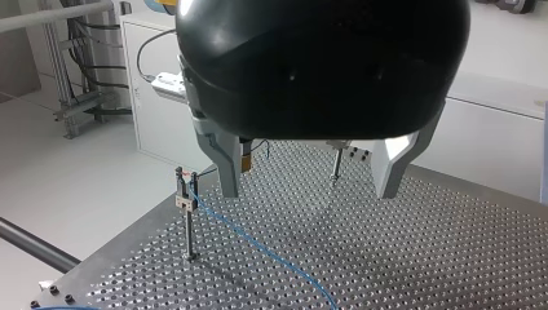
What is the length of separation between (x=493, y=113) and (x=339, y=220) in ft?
2.52

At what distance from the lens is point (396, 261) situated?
669 millimetres

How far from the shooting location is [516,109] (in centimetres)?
119.6

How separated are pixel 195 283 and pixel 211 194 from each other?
22.2cm

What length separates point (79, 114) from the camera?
223.8cm

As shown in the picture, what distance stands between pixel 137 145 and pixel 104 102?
41.1 centimetres

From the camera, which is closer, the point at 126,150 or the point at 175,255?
the point at 175,255

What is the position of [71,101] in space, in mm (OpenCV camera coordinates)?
(-1091, -331, 2095)

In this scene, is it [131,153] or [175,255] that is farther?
[131,153]

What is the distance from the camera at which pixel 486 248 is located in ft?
2.35

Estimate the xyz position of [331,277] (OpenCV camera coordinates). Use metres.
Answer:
(0.087, 0.181, 0.629)

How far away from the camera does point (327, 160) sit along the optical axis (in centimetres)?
92.9

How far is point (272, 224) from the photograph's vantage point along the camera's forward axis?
724 millimetres

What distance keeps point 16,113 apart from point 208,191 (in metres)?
2.17

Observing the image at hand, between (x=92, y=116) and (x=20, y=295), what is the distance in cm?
124.6

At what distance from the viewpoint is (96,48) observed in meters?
2.13

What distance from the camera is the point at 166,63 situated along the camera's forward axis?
174.7 cm

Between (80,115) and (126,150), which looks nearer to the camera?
(126,150)

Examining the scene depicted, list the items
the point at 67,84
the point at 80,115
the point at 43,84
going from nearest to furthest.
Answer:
the point at 67,84 < the point at 80,115 < the point at 43,84

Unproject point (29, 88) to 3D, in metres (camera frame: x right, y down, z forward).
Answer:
(-1.622, -0.491, 2.576)

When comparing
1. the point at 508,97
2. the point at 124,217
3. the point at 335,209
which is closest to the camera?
the point at 335,209

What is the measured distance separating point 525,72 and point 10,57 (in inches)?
107.36

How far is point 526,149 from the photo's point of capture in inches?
47.90
